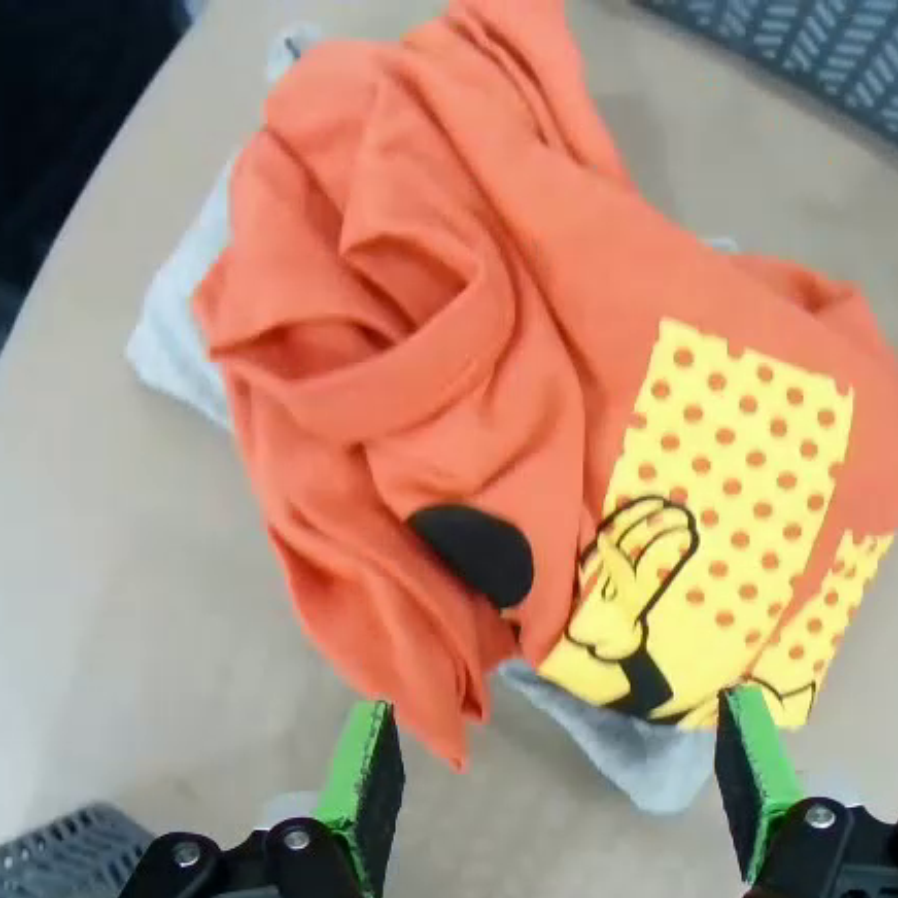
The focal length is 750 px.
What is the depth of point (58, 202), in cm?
39.0
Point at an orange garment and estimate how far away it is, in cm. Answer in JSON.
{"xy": [452, 309], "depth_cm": 21.1}
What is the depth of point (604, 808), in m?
0.300
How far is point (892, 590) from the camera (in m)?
0.303
